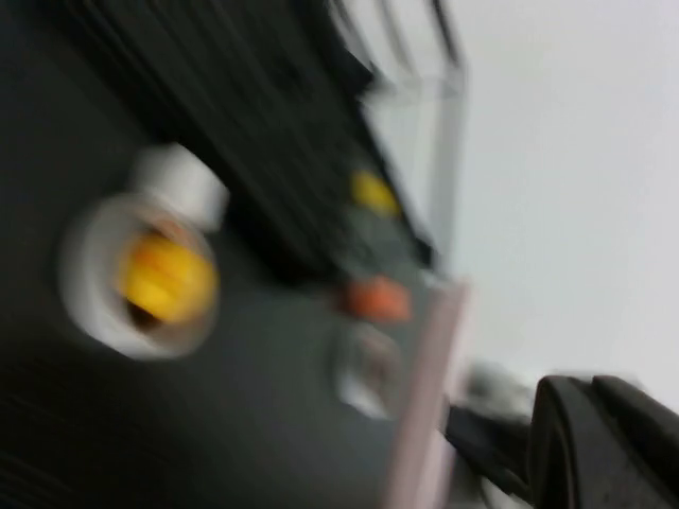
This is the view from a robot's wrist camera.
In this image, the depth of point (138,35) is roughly 41.0 centimetres.
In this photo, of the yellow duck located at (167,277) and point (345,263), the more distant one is point (345,263).
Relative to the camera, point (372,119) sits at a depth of 81.3 centimetres.
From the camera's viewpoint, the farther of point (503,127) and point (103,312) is point (503,127).
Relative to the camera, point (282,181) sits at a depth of 58.9 centimetres.
